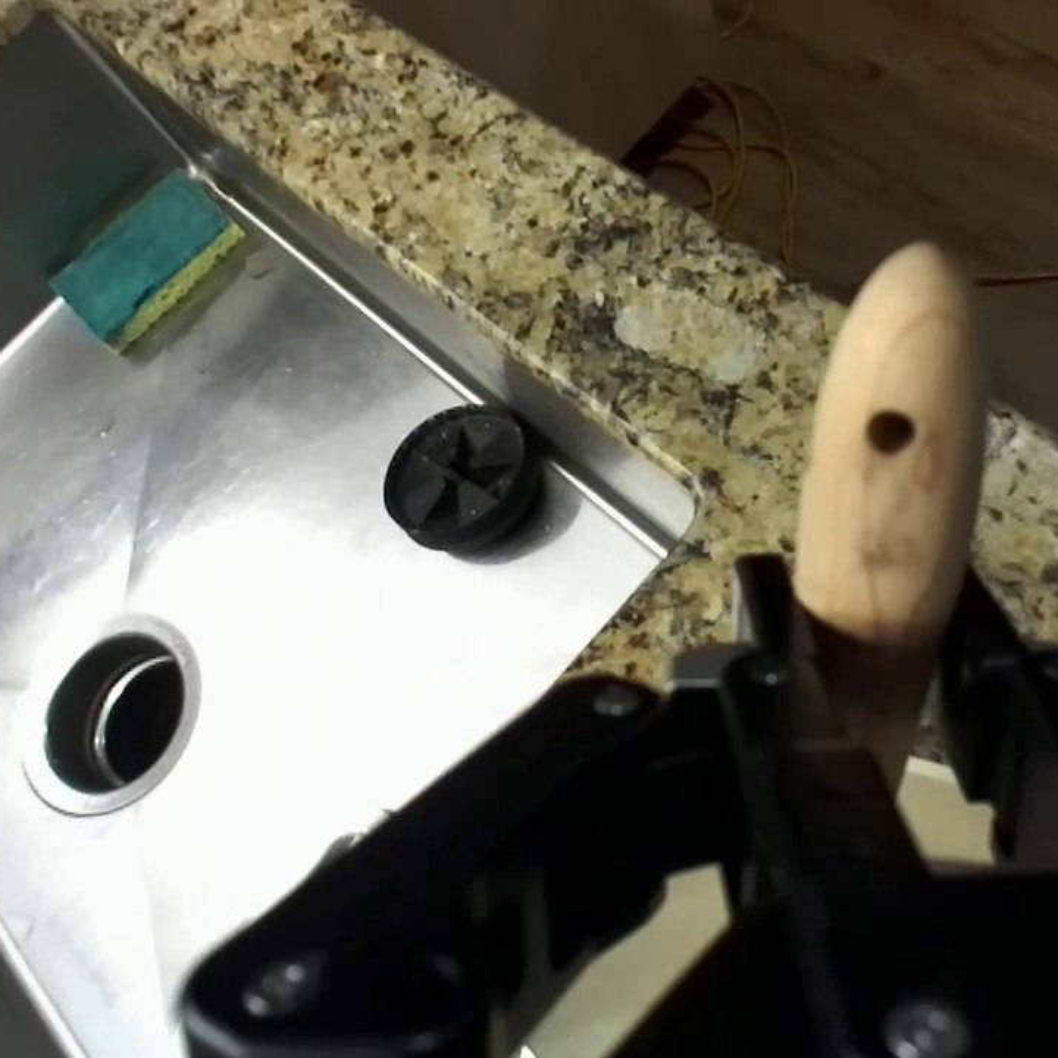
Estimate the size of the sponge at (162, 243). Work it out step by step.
True size: about 10.9 cm
Endpoints: (84, 319), (209, 199)
Size in pixels = sqrt((209 - 84)^2 + (319 - 199)^2) = 173 px
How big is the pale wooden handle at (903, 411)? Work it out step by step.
True size: about 6.4 cm
Endpoints: (853, 710), (932, 246)
Size in pixels = sqrt((932 - 853)^2 + (710 - 246)^2) = 471 px
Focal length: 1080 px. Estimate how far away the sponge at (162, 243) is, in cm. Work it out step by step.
Distance from the camera = focal length * true size / size in pixels = 1080 * 10.9 / 173 = 68.0 cm
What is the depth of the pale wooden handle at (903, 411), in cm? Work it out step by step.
Distance from the camera = focal length * true size / size in pixels = 1080 * 6.4 / 471 = 14.7 cm
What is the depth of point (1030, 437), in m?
0.36
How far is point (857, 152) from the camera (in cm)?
141.8
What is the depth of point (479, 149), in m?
0.47
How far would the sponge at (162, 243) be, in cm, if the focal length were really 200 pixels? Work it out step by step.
Distance from the camera = focal length * true size / size in pixels = 200 * 10.9 / 173 = 12.6 cm
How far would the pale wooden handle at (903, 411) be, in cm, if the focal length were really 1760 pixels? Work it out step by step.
Distance from the camera = focal length * true size / size in pixels = 1760 * 6.4 / 471 = 23.9 cm
